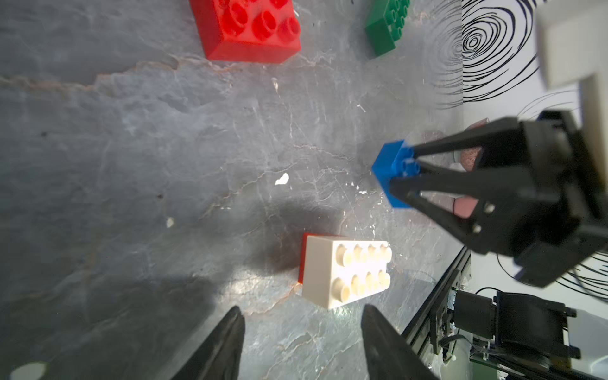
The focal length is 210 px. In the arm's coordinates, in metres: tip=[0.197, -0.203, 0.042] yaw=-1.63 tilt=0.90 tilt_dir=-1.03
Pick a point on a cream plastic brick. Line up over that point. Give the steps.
Cream plastic brick: pixel (345, 265)
Where the gripper would land: (257, 288)
Error right in the picture ≈ 0.025 m
Error up in the picture ≈ 0.015 m
Picture right, in the arm's axes = (cos(yaw), sin(yaw)) = (cos(-1.63), sin(-1.63)) = (-0.059, -0.998)
Picture up, in the arm's axes = (-sin(yaw), cos(yaw)) = (0.998, -0.059)
Move = error right × picture right + error up × picture up = 0.025 × (-0.059, -0.998) + 0.015 × (0.998, -0.059) = (0.013, -0.026) m
Goal = tip + move = (0.197, -0.203) + (0.013, -0.026) = (0.210, -0.229) m
Length of the move = √(0.013² + (-0.026)²) = 0.029 m
Lined up to begin with (within 0.02 m)? 0.029 ≥ 0.02, so no
